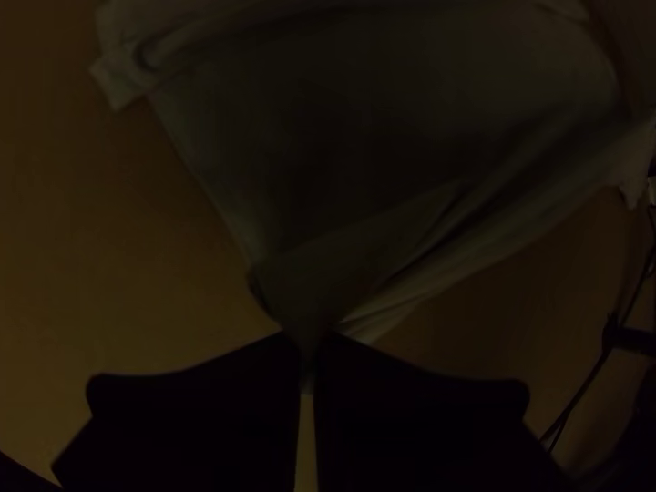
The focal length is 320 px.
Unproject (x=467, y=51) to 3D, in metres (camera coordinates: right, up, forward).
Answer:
(0.093, 0.126, 0.161)

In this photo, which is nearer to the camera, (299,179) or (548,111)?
(299,179)

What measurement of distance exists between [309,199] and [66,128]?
162 mm

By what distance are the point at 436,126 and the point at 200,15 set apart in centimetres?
14.9

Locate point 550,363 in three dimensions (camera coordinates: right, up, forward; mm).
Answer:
(213, -110, 227)

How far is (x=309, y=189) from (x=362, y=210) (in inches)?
1.12

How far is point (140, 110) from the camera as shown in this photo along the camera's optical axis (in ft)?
0.489

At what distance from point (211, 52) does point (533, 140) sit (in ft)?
0.673

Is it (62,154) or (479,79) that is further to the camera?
(479,79)

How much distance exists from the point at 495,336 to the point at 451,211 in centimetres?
11.3

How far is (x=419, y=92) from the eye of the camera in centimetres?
15.9

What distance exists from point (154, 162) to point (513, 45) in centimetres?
25.5

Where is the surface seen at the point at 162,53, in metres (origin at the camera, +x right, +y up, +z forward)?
(-0.088, 0.106, 0.130)

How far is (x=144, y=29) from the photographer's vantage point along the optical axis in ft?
0.448

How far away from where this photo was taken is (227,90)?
143 millimetres

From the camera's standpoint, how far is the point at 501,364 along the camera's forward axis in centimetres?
20.8

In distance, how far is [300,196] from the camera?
152 millimetres

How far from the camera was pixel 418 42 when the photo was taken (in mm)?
155

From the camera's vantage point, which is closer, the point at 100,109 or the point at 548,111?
the point at 100,109

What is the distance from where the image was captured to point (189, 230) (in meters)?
0.156

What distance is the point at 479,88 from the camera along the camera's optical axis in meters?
0.165
